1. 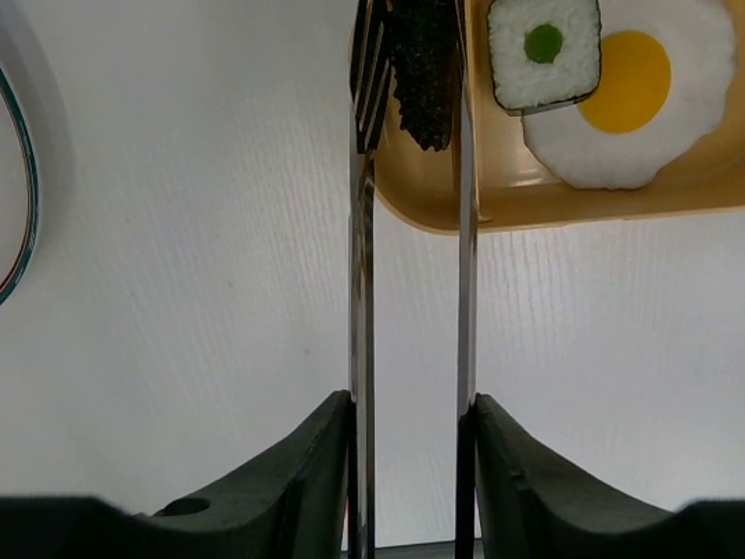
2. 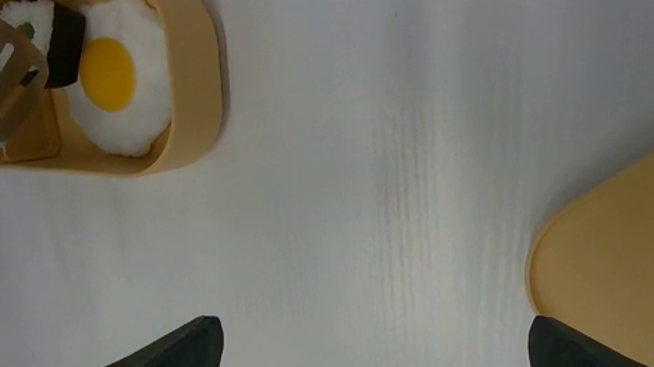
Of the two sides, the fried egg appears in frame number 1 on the right.
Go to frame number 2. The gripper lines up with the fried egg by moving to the left.
